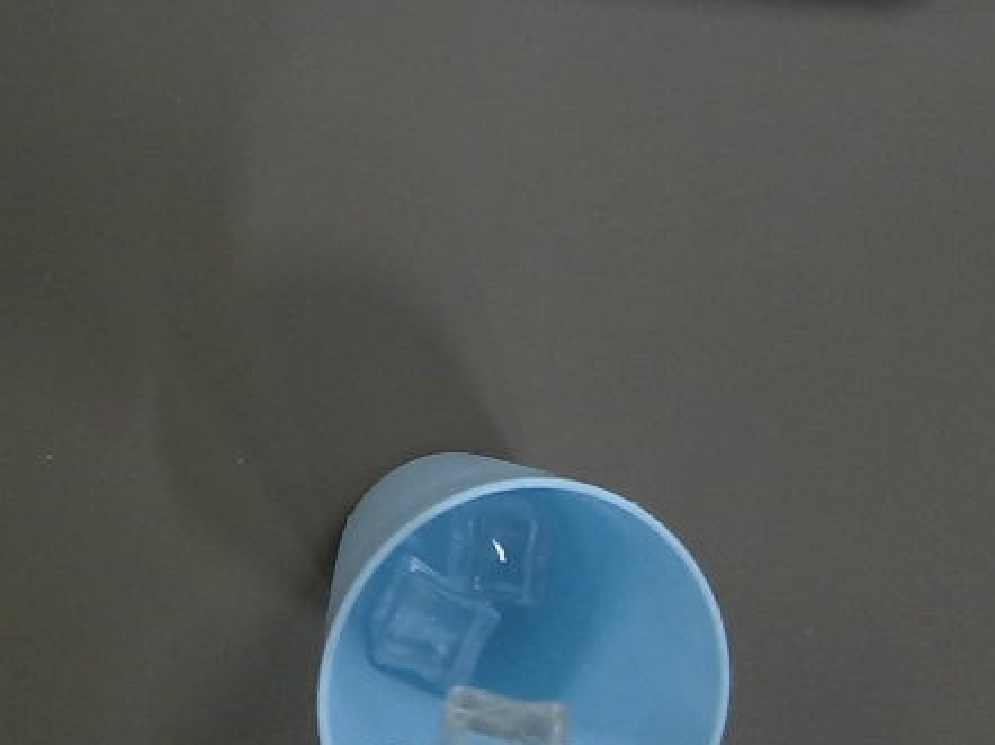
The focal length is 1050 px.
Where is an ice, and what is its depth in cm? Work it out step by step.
Pixel: (431, 631)
Edges: (376, 601), (481, 653)
Size in the image = √((481 - 376)² + (653 - 601)²) = 117 px
Actual size ≈ 2.9 cm
Depth = focal length · actual size / size in the image = 1050 · 2.9 / 117 = 26.0 cm
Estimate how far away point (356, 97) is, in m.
0.267
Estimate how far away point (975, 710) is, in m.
0.292
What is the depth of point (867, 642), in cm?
28.7
